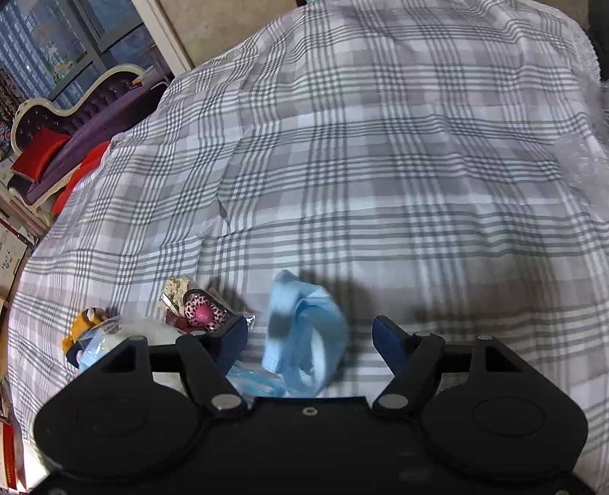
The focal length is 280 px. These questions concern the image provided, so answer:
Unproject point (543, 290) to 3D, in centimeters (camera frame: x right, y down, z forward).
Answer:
(18.9, 3.2, 17.4)

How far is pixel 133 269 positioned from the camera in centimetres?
32.1

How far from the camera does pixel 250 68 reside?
1.379ft

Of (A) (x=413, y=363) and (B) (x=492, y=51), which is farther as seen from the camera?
(B) (x=492, y=51)

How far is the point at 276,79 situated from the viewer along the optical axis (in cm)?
37.0

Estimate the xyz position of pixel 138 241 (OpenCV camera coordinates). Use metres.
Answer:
(-0.244, -0.013, 0.347)

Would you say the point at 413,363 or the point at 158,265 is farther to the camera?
the point at 158,265

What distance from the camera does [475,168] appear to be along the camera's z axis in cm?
25.9

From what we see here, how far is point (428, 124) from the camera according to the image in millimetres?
320

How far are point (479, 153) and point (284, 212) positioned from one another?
0.231 metres

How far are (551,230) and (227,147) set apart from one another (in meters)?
0.426

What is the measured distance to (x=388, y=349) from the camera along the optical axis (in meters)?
0.108

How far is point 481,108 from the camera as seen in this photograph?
31.6 centimetres

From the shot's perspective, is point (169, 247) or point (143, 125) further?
point (143, 125)

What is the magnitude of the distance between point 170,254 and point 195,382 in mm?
279

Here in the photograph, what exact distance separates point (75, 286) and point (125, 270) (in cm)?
10.8

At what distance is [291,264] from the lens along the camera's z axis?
0.242m
